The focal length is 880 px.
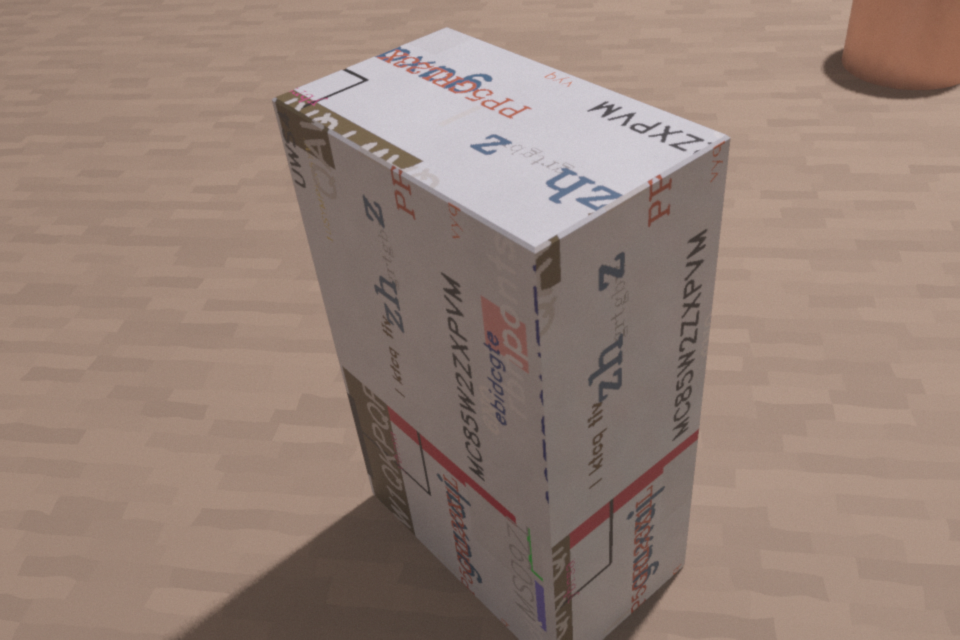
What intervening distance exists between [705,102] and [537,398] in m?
0.424

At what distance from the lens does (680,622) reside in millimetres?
293

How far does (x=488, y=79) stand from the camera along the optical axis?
23.5 cm

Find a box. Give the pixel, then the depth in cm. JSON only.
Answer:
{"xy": [516, 315], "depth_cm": 19.1}

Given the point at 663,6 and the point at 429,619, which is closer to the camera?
the point at 429,619

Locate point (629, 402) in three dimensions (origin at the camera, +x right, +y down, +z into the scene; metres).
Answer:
(0.039, 0.021, 0.227)

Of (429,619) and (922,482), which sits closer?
(429,619)

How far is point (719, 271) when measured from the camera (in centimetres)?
43.5

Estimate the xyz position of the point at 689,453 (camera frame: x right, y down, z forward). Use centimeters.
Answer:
(6.4, 4.1, 26.7)

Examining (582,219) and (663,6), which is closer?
(582,219)

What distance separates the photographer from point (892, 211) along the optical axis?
1.513ft

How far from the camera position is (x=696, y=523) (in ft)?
1.057

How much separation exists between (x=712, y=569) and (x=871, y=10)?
15.99 inches

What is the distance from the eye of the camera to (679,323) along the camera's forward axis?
0.741 feet

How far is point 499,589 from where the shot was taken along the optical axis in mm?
284

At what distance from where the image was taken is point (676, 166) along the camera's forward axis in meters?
0.193

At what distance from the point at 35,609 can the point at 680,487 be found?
234mm

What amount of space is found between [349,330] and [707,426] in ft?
0.529
